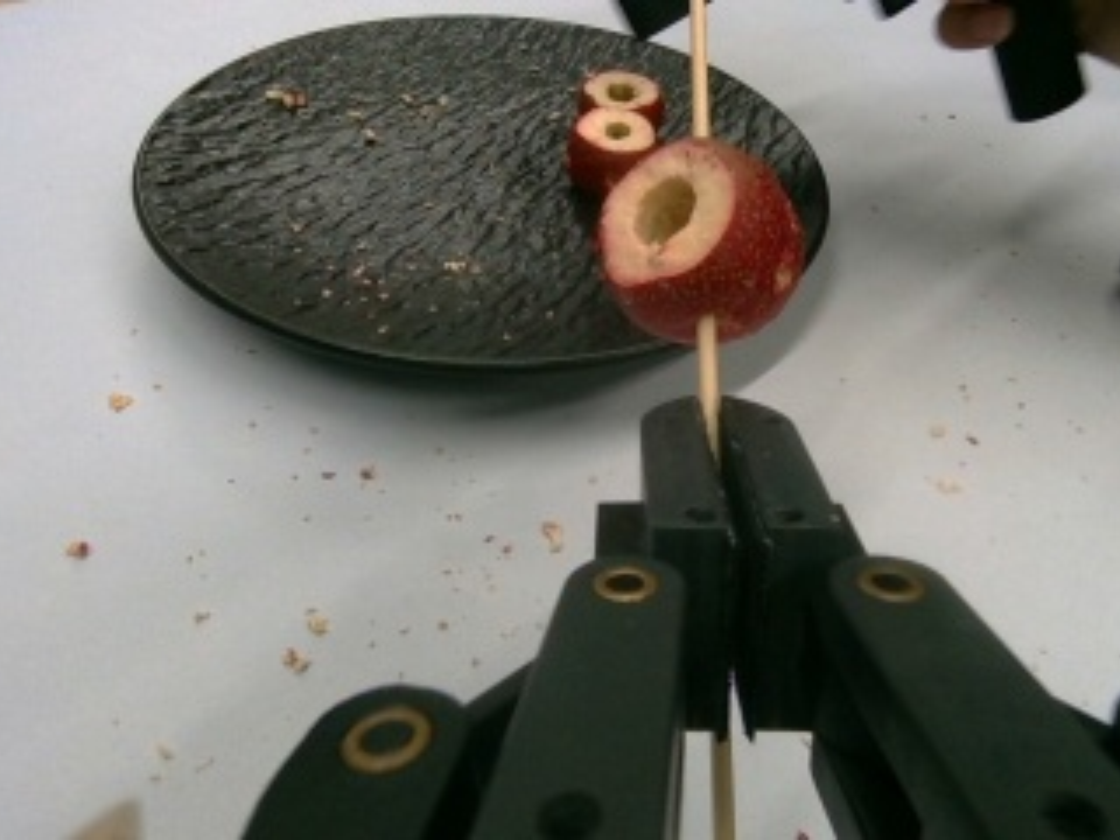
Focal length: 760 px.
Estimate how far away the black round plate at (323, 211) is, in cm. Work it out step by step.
Actual size ~ 12.9 cm
Edges: (134, 171), (585, 199)
Size in pixels = sqrt((585 - 134)**2 + (199 - 171)**2) = 452 px
Distance from the camera = focal length * actual size / size in pixels = 760 * 12.9 / 452 = 21.7 cm
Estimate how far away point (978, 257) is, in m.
0.268
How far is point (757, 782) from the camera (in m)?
0.139
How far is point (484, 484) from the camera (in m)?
0.179
